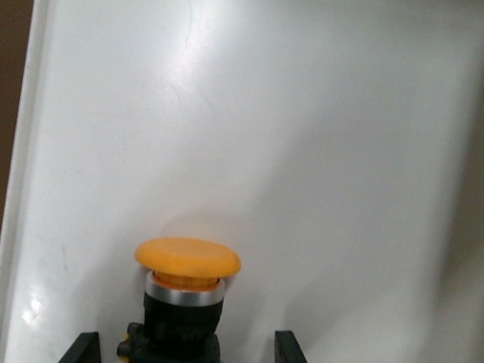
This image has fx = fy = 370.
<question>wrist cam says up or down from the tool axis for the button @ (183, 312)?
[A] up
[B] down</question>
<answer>A</answer>
